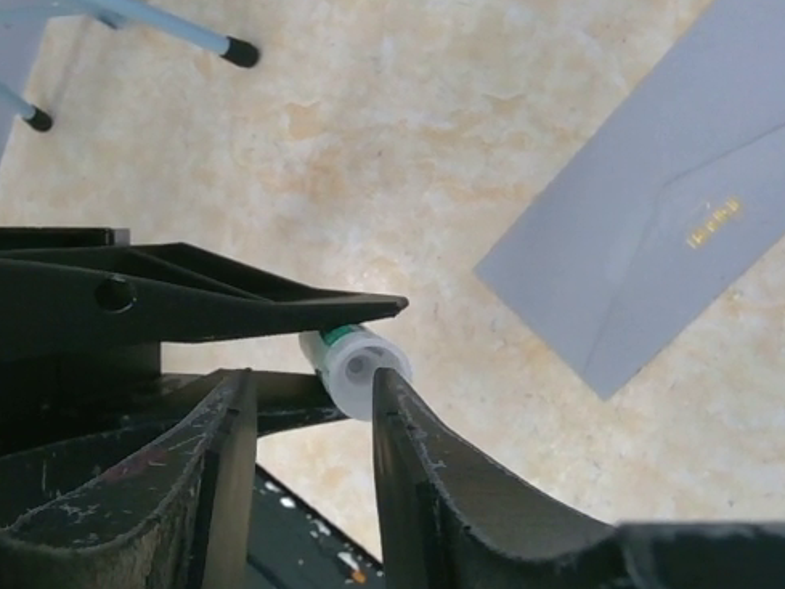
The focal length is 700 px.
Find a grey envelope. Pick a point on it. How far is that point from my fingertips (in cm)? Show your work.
Where the fingertips would meet: at (314, 381), depth ~ 14.9 cm
Grey envelope: at (774, 97), depth ~ 36.0 cm
Ahead = object depth - fingertip depth = 36.0 - 14.9 = 21.1 cm
Right of the fingertips ~ 23.6 cm
Down from the fingertips ~ -11.9 cm
Total distance = sqrt(ahead**2 + right**2 + down**2) = sqrt(21.1**2 + 23.6**2 + (-11.9)**2) = 33.8 cm
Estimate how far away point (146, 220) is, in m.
0.587
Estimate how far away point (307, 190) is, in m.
0.507
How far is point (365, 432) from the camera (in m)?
0.477
